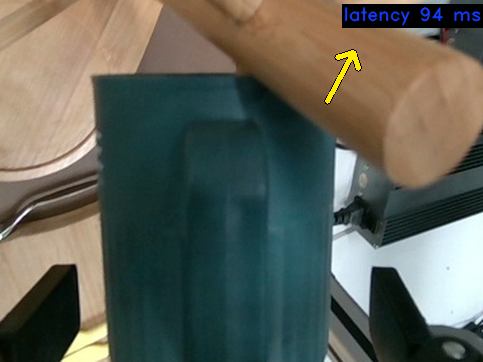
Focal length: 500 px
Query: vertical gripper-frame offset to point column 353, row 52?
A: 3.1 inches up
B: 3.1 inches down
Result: A: 3.1 inches up
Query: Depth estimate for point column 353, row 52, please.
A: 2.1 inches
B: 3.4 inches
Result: B: 3.4 inches
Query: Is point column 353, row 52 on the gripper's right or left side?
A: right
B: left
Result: A: right
